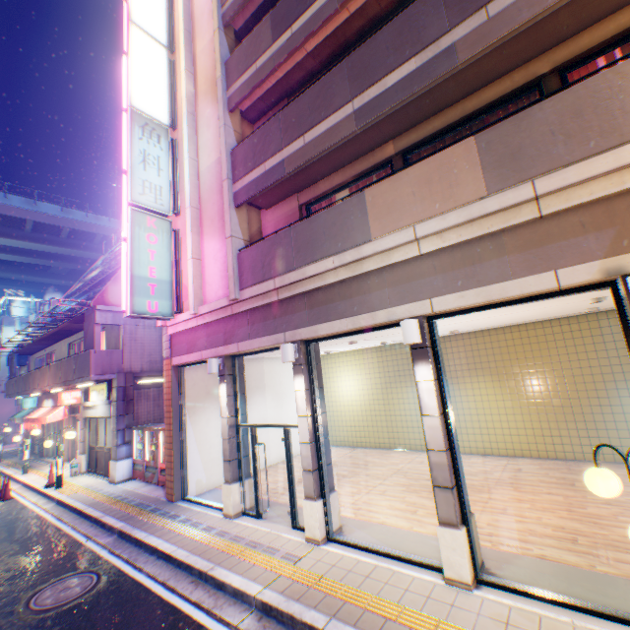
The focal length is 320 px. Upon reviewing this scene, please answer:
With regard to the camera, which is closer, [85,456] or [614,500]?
[614,500]

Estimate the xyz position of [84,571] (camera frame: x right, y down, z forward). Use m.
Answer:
(-5.00, 5.56, 6.83)

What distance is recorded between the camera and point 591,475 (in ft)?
10.7

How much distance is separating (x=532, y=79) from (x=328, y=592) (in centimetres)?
957

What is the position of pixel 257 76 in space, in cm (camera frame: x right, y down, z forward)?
(-159, -658, 868)

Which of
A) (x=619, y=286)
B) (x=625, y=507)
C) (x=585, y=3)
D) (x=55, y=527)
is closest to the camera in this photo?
(x=619, y=286)

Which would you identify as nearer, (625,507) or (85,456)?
(625,507)

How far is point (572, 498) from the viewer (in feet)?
23.9

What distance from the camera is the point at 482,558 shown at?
5461 mm

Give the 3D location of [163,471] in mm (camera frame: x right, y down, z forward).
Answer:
(-5580, 5762, 11633)

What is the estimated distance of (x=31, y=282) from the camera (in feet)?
188

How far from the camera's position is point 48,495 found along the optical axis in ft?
40.5

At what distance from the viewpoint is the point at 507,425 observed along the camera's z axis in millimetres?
10906

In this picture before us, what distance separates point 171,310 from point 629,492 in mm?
12844

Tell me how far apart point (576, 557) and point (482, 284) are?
190 inches

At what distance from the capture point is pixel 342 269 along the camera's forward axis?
6.52 metres

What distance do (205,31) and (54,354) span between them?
70.3ft

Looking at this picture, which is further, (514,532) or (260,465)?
(260,465)

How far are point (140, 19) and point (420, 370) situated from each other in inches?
599

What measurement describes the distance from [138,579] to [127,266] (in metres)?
7.71

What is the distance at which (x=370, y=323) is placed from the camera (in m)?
6.14

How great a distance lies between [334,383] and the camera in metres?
15.5

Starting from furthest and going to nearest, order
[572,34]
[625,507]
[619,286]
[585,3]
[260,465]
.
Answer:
[260,465] → [625,507] → [572,34] → [585,3] → [619,286]
